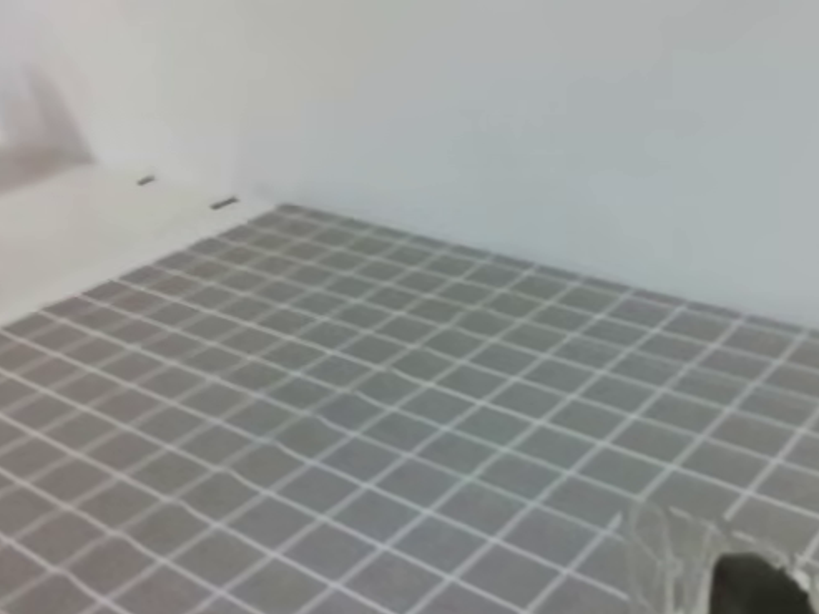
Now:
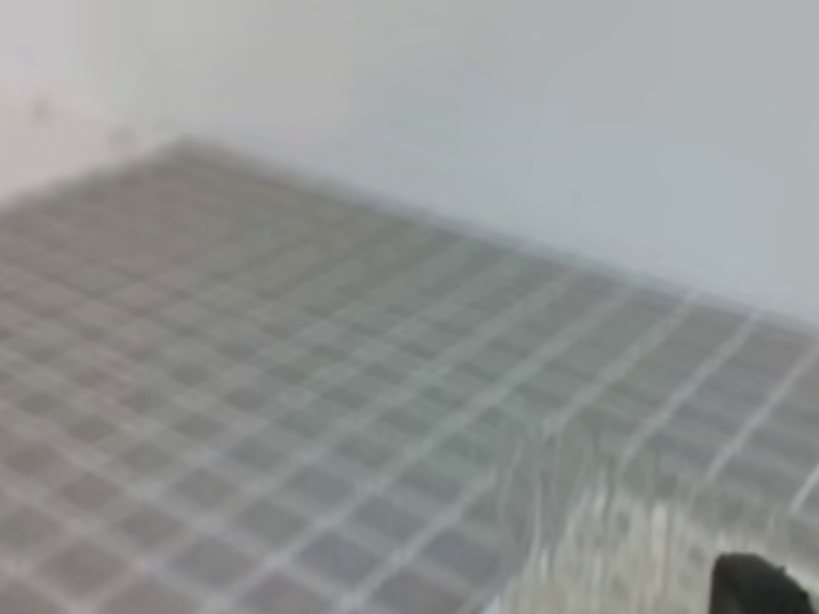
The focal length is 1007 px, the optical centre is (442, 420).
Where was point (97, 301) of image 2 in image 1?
[214, 365]
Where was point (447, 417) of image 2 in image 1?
[559, 468]
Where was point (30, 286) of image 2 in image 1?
[152, 353]
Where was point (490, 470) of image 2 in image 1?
[606, 521]
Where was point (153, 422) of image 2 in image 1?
[276, 483]
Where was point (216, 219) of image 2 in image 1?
[320, 277]
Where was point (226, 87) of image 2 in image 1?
[323, 148]
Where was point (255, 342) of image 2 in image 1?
[365, 399]
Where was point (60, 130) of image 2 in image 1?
[167, 196]
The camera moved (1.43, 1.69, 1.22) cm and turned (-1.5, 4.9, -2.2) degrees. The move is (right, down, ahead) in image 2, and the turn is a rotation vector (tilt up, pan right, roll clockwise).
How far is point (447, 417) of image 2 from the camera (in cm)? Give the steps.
Same point in image 1: (559, 468)
Lens distortion: small
With the camera's turn undone = (559, 468) rotated by (1.5, -4.9, 2.2) degrees = (471, 444)
Disparity in y = 444 - 417 = 27 px
Pixels from centre = 444 - 420 = 24 px
Depth = (focal length * move down - pixels from centre * move ahead) / disparity = (1007 * 1.69 - 24 * 1.22) / 27 = (1701.83 - 29.28) / 27 = 1672.55 / 27 = 61.9 cm
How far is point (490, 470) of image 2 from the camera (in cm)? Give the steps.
Same point in image 1: (606, 521)
Lens distortion: small
With the camera's turn undone = (606, 521) rotated by (1.5, -4.9, 2.2) degrees = (515, 498)
Disparity in y = 498 - 470 = 28 px
Pixels from centre = 498 - 420 = 78 px
Depth = (focal length * move down - pixels from centre * move ahead) / disparity = (1007 * 1.69 - 78 * 1.22) / 28 = (1701.83 - 95.16) / 28 = 1606.67 / 28 = 57.4 cm
